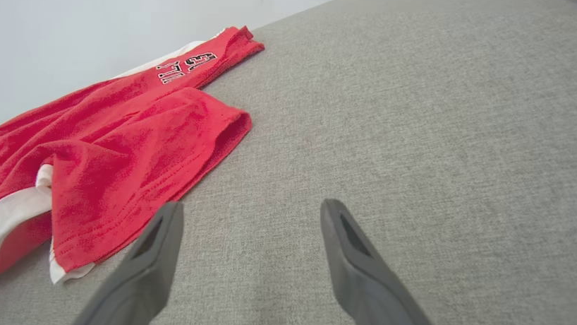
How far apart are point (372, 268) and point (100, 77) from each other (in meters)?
0.757

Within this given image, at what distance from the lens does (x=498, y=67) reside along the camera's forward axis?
0.207 meters

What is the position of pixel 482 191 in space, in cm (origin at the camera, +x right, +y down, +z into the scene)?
(8.4, 1.3, 15.4)

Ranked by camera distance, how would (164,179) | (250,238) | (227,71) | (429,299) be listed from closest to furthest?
(429,299) → (250,238) → (164,179) → (227,71)

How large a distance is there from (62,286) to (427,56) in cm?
26.9

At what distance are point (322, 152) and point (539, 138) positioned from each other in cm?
10.1

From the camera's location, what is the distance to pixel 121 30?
25.30 inches

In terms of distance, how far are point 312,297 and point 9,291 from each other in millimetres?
205

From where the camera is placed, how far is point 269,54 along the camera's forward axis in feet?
1.072

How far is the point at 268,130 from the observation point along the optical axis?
0.757 ft

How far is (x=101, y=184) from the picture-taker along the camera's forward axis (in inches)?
8.27

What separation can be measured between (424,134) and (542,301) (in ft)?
0.306

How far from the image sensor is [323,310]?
5.41 inches

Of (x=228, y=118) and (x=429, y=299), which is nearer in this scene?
(x=429, y=299)

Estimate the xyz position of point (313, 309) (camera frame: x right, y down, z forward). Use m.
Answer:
(0.011, 0.061, 0.139)

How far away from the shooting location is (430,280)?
0.134 m

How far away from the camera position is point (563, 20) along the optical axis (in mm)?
222

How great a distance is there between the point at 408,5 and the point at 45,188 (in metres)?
0.310

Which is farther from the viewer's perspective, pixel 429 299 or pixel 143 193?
pixel 143 193

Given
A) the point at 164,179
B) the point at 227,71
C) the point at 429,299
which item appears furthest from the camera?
the point at 227,71

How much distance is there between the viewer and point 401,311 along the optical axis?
7.0 centimetres

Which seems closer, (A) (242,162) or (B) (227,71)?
(A) (242,162)

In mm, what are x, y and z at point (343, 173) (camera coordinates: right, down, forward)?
(29, 6, 184)
